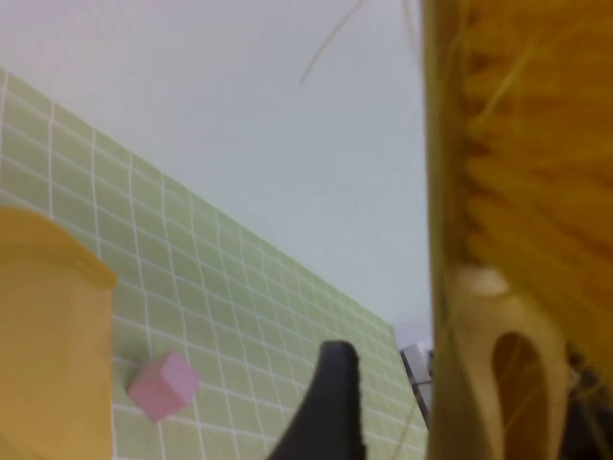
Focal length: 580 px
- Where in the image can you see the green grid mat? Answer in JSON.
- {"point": [220, 278]}
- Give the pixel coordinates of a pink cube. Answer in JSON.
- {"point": [163, 385]}
